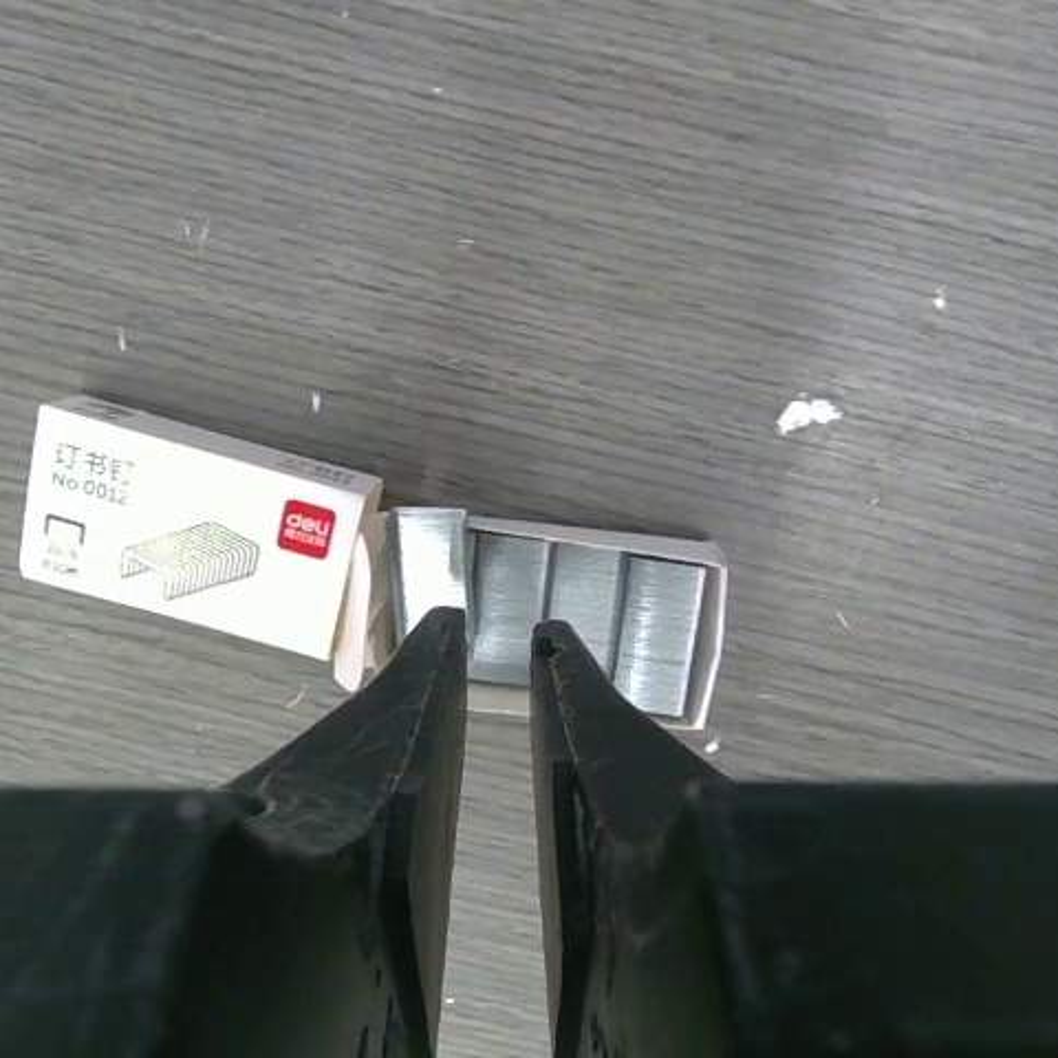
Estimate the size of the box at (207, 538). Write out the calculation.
True size: about 5.7 cm
Opposite edges: (28, 489), (370, 584)
Size in the image = sqrt((370 - 28)^2 + (584 - 489)^2) = 355 px
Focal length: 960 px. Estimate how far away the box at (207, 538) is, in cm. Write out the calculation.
Distance = focal length * true size / size in the image = 960 * 5.7 / 355 = 15.4 cm
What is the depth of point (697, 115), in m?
0.148
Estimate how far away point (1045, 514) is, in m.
0.161
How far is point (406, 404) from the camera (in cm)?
16.2
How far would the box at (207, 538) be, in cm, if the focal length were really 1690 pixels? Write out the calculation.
Distance = focal length * true size / size in the image = 1690 * 5.7 / 355 = 27.1 cm
